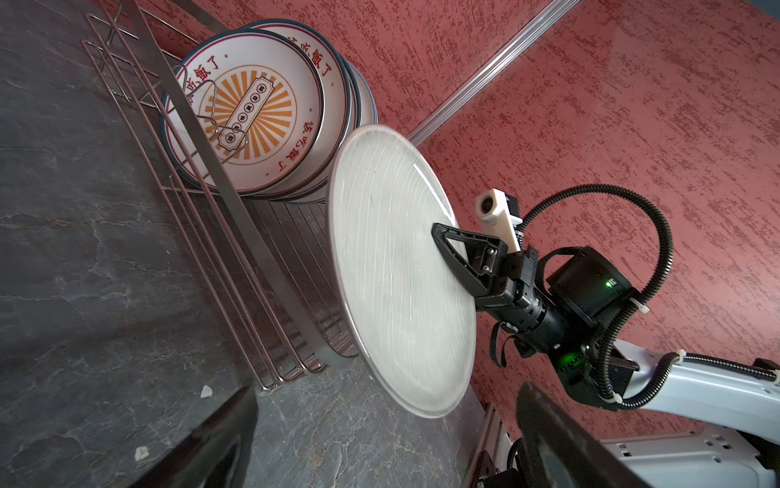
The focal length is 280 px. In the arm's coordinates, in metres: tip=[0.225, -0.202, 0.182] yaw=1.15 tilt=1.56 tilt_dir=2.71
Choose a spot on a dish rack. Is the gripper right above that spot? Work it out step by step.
Dish rack: pixel (256, 242)
Spot straight below the gripper: below the image
Gap right in the image ≈ -0.058 m
Gap up in the image ≈ 0.107 m
Image right, in the arm's axes = (cos(yaw), sin(yaw)) = (cos(1.15), sin(1.15)) = (0.408, 0.913)
Image up, in the arm's axes = (-sin(yaw), cos(yaw)) = (-0.913, 0.408)
Move = gap right · image right + gap up · image up = -0.058 · (0.408, 0.913) + 0.107 · (-0.913, 0.408) = (-0.121, -0.009) m
Target = tip + move = (0.225, -0.202) + (-0.121, -0.009) = (0.104, -0.211) m
Distance to move = √((-0.121)² + (-0.009)²) = 0.121 m
Lined up (within 0.02 m)? 0.121 ≥ 0.02, so no
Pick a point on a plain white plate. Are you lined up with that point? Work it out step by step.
Plain white plate: pixel (407, 303)
Spot straight below the gripper: below the image
Gap right in the image ≈ 0.048 m
Gap up in the image ≈ 0.106 m
Image right, in the arm's axes = (cos(yaw), sin(yaw)) = (cos(1.15), sin(1.15)) = (0.408, 0.913)
Image up, in the arm's axes = (-sin(yaw), cos(yaw)) = (-0.913, 0.408)
Move = gap right · image right + gap up · image up = 0.048 · (0.408, 0.913) + 0.106 · (-0.913, 0.408) = (-0.077, 0.087) m
Target = tip + move = (0.225, -0.202) + (-0.077, 0.087) = (0.148, -0.115) m
Distance to move = √((-0.077)² + 0.087²) = 0.116 m
Lined up (within 0.02 m)? 0.116 ≥ 0.02, so no
